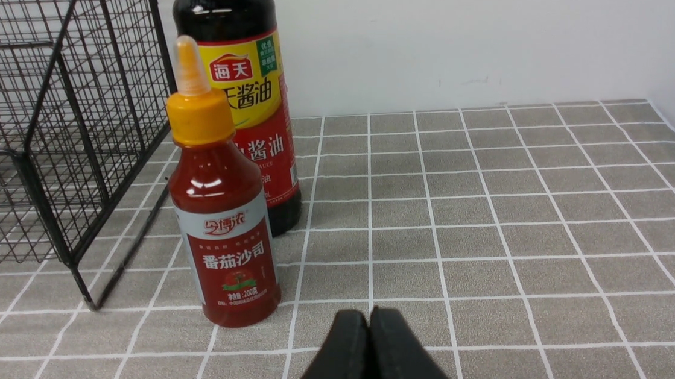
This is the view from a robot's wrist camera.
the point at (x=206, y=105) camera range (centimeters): 27.7
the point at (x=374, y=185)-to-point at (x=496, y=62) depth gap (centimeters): 9.8
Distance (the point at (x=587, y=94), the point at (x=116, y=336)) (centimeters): 51.7
